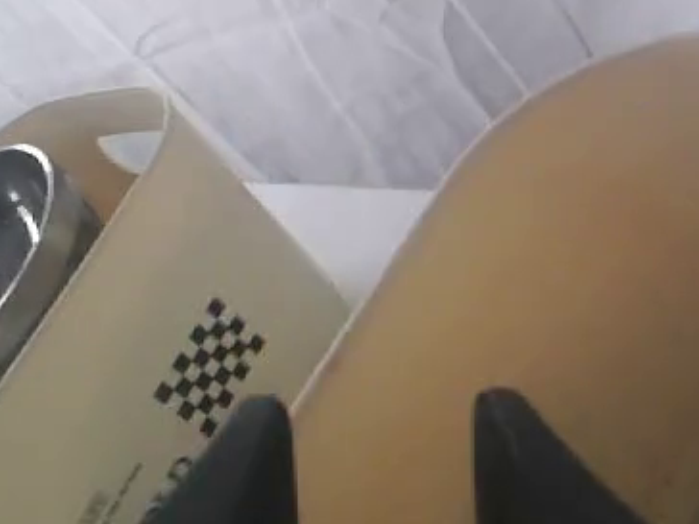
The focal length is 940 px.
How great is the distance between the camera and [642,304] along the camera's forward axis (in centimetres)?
27.7

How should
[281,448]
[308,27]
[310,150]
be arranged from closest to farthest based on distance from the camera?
[281,448] < [308,27] < [310,150]

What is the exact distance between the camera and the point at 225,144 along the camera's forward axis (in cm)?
75.5

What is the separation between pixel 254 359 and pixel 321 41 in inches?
9.25

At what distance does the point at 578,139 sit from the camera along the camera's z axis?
24.1 cm

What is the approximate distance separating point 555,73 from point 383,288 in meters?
0.275

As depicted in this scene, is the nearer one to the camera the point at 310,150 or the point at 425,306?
the point at 425,306

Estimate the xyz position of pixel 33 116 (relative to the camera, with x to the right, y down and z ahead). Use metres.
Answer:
(-0.151, -0.070, 0.454)

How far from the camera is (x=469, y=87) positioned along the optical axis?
51.6 cm

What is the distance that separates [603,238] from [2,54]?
683mm

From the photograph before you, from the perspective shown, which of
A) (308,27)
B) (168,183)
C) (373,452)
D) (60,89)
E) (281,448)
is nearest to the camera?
(281,448)

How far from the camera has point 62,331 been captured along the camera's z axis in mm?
322

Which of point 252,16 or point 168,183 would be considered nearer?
point 168,183

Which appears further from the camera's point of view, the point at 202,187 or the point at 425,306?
the point at 202,187

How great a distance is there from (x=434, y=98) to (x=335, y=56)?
0.215ft

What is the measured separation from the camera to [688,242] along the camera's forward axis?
0.271 m

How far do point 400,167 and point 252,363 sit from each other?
0.281m

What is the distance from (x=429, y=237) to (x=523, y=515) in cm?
14.5

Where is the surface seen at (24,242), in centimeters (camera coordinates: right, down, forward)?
(-14.2, -0.9, 41.5)

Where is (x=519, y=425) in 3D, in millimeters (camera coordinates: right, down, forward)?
(19, 18, 107)

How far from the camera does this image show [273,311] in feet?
1.301

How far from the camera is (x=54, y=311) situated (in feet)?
1.045

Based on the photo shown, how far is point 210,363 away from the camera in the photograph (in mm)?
372
